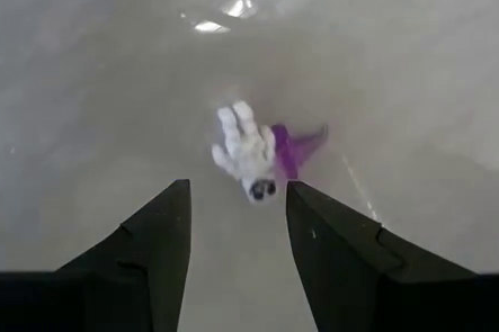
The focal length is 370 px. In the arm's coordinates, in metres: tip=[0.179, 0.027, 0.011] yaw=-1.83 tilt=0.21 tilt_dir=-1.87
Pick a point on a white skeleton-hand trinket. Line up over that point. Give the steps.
White skeleton-hand trinket: pixel (246, 152)
Spot straight below the gripper: (230, 178)
Gap right in the picture ≈ 0.005 m
Gap up in the picture ≈ 0.010 m
Picture right, in the arm's axes = (cos(yaw), sin(yaw)) = (cos(-1.83), sin(-1.83)) = (-0.256, -0.967)
Picture up, in the arm's axes = (-sin(yaw), cos(yaw)) = (0.967, -0.256)
Move = gap right * picture right + gap up * picture up = 0.005 * (-0.256, -0.967) + 0.010 * (0.967, -0.256) = (0.008, -0.007) m
Target = tip + move = (0.179, 0.027) + (0.008, -0.007) = (0.187, 0.020) m
Distance to move = sqrt(0.008^2 + (-0.007)^2) = 0.011 m
Lined up before moving (within 0.02 m)? 0.011 < 0.02, so yes
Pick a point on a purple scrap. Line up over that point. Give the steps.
Purple scrap: pixel (295, 147)
Spot straight below the gripper: (230, 178)
Gap right in the picture ≈ 0.025 m
Gap up in the picture ≈ 0.006 m
Picture right, in the arm's axes = (cos(yaw), sin(yaw)) = (cos(-1.83), sin(-1.83)) = (-0.256, -0.967)
Picture up, in the arm's axes = (-sin(yaw), cos(yaw)) = (0.967, -0.256)
Move = gap right * picture right + gap up * picture up = 0.025 * (-0.256, -0.967) + 0.006 * (0.967, -0.256) = (-0.001, -0.026) m
Target = tip + move = (0.179, 0.027) + (-0.001, -0.026) = (0.178, 0.001) m
Distance to move = sqrt((-0.001)^2 + (-0.026)^2) = 0.026 m
Lined up before moving (within 0.02 m)? 0.026 >= 0.02, so no
